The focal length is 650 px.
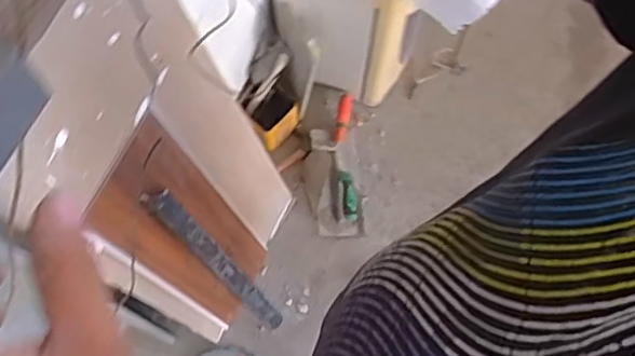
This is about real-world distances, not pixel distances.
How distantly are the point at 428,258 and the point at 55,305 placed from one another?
242 mm

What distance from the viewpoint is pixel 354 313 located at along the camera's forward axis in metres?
0.45

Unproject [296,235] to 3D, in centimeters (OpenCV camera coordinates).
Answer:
(-5.0, 13.7, 154.4)

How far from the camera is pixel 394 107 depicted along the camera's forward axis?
66.32 inches

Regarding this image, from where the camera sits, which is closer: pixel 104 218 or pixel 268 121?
pixel 104 218

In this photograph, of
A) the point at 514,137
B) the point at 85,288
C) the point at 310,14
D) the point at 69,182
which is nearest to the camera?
the point at 85,288

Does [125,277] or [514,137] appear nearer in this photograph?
[125,277]

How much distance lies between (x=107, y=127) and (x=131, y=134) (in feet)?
0.12

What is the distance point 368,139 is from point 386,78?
158mm

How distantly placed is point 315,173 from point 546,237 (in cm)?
125.9

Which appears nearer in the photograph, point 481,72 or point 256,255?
point 256,255

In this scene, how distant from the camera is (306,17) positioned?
139.2 centimetres

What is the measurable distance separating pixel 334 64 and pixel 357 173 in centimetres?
26.8

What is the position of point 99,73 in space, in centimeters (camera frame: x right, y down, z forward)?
(-28.8, -13.8, 86.1)

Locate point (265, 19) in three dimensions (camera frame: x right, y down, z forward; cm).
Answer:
(-11.3, -34.3, 140.9)

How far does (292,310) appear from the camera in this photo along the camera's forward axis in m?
1.51

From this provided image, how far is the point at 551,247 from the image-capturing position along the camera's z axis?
29.7cm

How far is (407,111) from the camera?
5.529 feet

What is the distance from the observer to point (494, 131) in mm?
1718

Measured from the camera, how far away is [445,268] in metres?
0.38

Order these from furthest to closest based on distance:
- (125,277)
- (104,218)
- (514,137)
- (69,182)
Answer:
(514,137), (125,277), (104,218), (69,182)

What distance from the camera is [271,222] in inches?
59.73

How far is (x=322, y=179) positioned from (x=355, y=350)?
1155 millimetres
